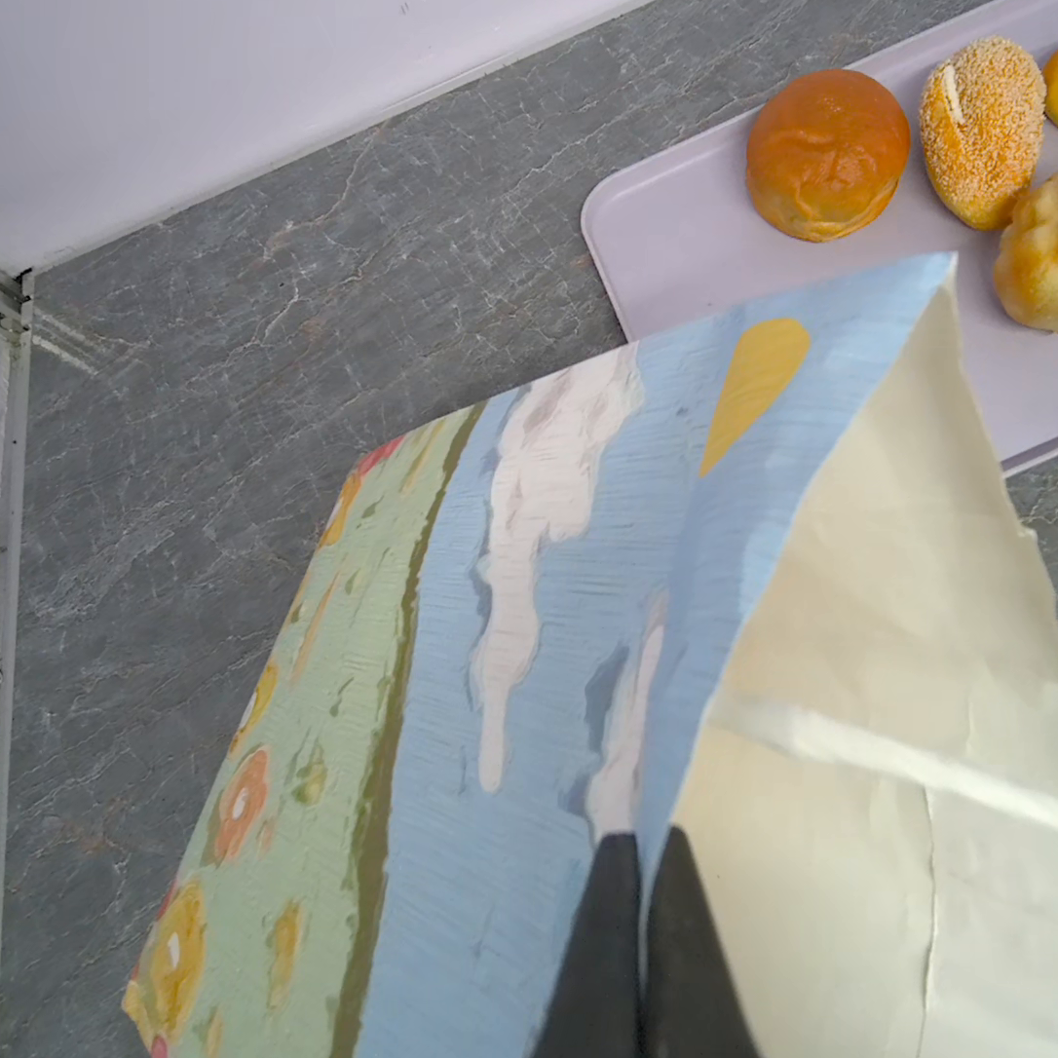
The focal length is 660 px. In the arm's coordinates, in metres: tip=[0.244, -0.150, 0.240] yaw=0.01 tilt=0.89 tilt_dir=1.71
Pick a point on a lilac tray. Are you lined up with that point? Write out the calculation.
Lilac tray: at (685, 249)
Where the gripper would land if lowered straight down: (702, 828)
Offset right in the image ~ 0.007 m, ignoring height (the point only appears left of the landing spot because of the viewpoint)
Offset up in the image ~ 0.308 m
Image right, in the arm's axes = (cos(yaw), sin(yaw)) = (cos(0.01), sin(0.01)) = (1.000, 0.010)
Image up, in the arm's axes = (-sin(yaw), cos(yaw)) = (-0.010, 1.000)
Move = offset right * image right + offset up * image up = 0.007 * (1.000, 0.010) + 0.308 * (-0.010, 1.000) = (0.004, 0.308) m
Target = tip + move = (0.244, -0.150) + (0.004, 0.308) = (0.248, 0.158) m
Distance to move = sqrt(0.004**2 + 0.308**2) = 0.308 m
Lined up (within 0.02 m)? 0.308 >= 0.02, so no
